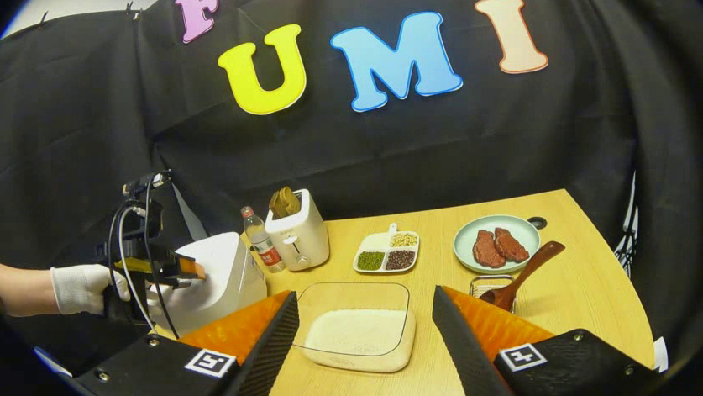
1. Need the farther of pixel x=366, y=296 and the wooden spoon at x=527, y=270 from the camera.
pixel x=366, y=296
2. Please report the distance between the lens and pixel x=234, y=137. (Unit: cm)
89.5 centimeters from the camera.
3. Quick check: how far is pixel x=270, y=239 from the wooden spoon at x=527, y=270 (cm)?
Roughly 58.6 centimeters in a straight line.
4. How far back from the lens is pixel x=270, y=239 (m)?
That's 0.682 meters.
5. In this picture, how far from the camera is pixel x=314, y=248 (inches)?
I'd estimate 26.4 inches.
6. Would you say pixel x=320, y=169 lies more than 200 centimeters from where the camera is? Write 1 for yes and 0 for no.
0
